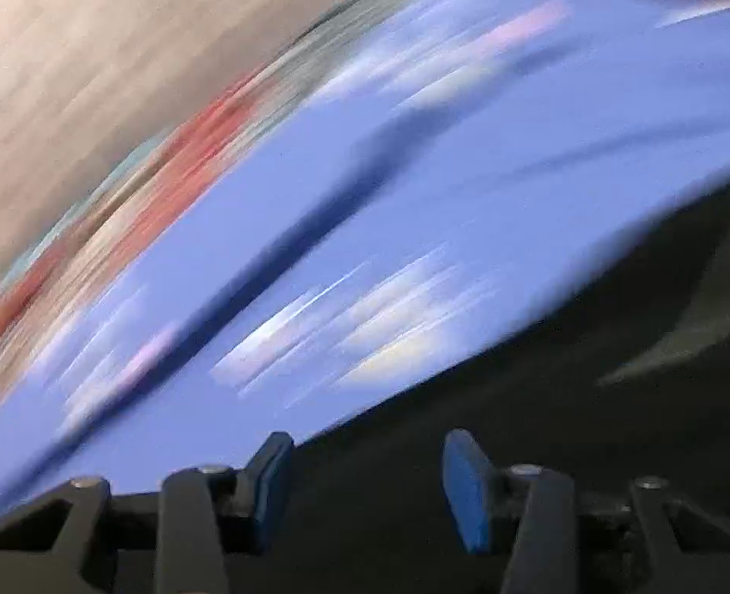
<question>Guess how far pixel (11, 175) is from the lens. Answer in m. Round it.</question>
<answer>1.20 meters</answer>
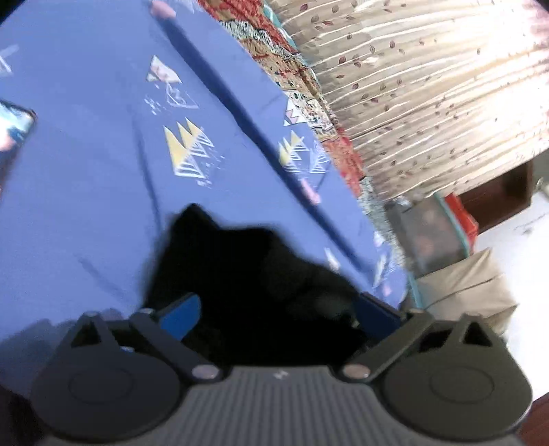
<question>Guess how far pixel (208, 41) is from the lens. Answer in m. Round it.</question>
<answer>0.44 meters</answer>
